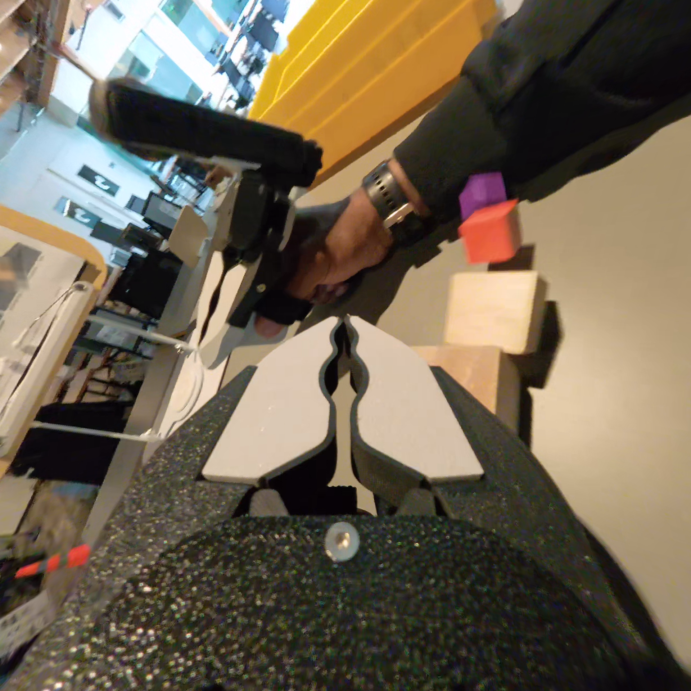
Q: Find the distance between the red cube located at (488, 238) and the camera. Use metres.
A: 0.169 m or so.
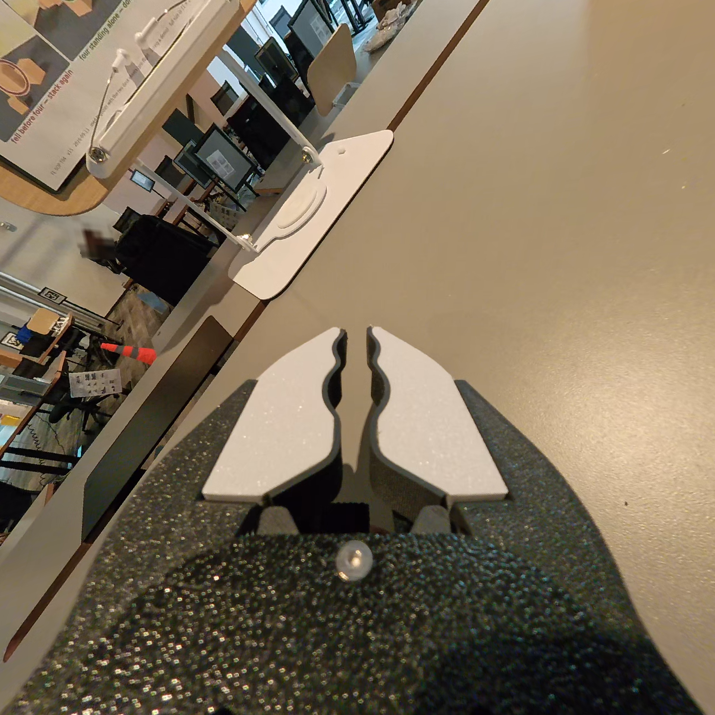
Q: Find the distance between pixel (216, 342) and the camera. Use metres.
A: 0.336 m or so.
